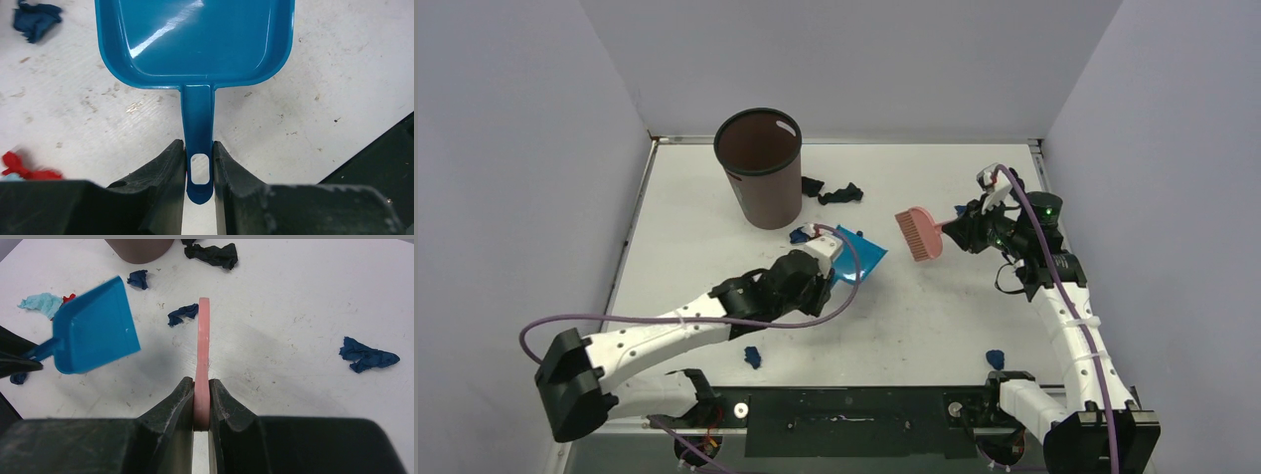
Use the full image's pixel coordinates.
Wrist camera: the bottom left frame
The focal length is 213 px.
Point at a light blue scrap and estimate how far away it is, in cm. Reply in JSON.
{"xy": [41, 303], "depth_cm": 49.1}
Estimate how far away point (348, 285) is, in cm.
38.6
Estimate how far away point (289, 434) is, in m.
0.031
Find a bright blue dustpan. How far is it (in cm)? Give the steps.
Pixel: (93, 329)
Opposite edges: (24, 355), (130, 312)
Span in the image = √((130 − 24)² + (355 − 312)²) = 114 px
Actual span ≈ 15.8 cm
Distance from the camera = focal length × actual span / span in the image = 213 × 15.8 / 114 = 29.5 cm
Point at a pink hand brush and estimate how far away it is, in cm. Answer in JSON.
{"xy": [203, 337], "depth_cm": 17.4}
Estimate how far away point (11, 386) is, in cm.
45.5
